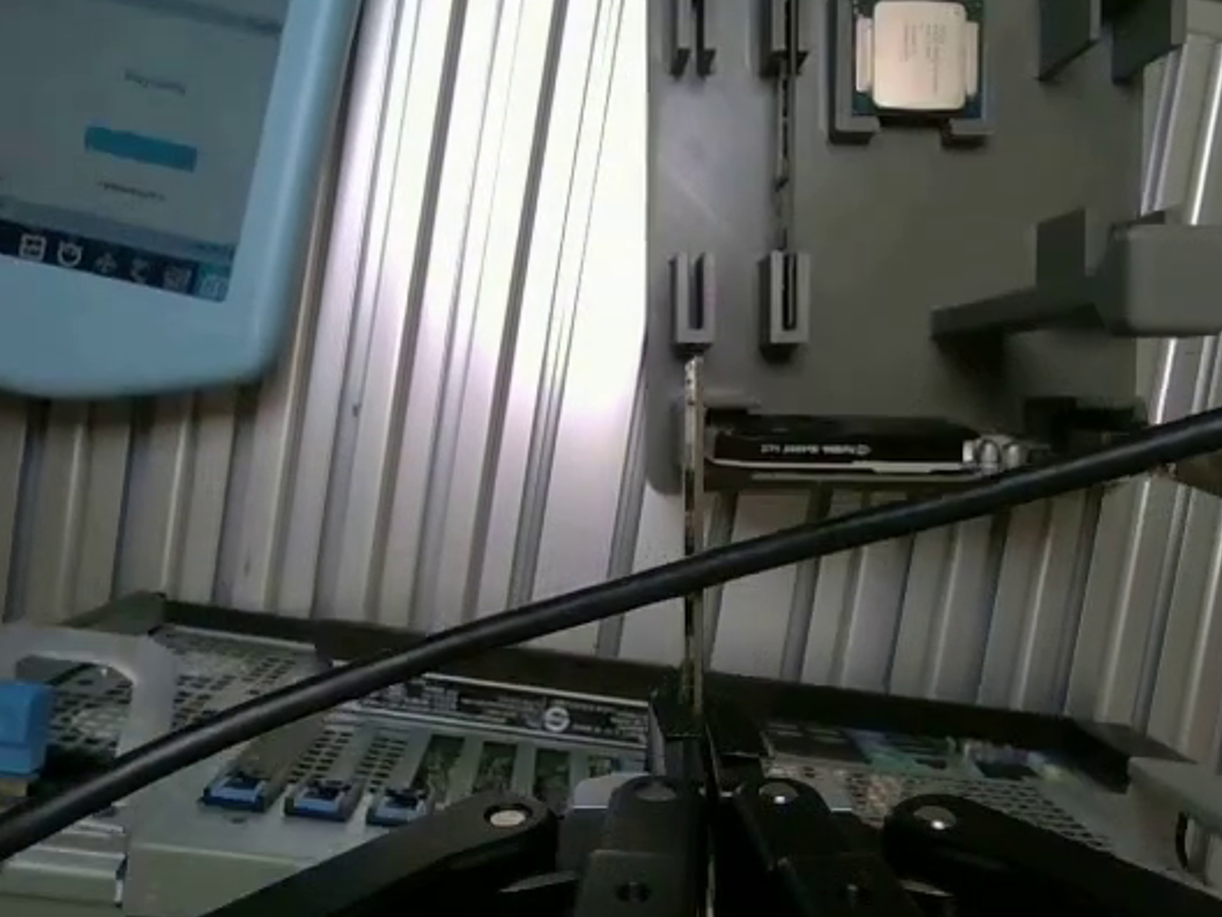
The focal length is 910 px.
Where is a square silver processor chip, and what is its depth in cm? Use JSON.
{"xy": [915, 45], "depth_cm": 35.5}
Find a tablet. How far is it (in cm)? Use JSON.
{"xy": [116, 82], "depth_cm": 32.1}
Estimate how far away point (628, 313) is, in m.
0.375
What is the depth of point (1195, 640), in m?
0.398
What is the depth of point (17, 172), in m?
0.320
